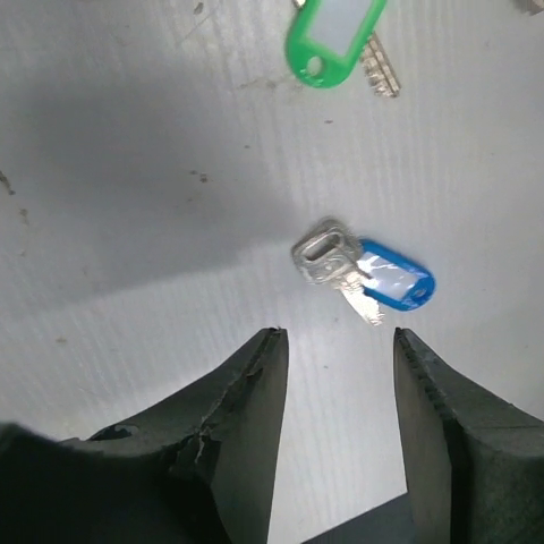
Question: Drag the small silver key near (379, 73) horizontally toward the nearest side edge of the frame. Which of its sides is at the back, right or left?
Answer: Left.

Question: To centre the small silver key near (379, 73) in the photo, should the small silver key near (379, 73) be slid left or right, as seen from the camera?
Answer: Left.

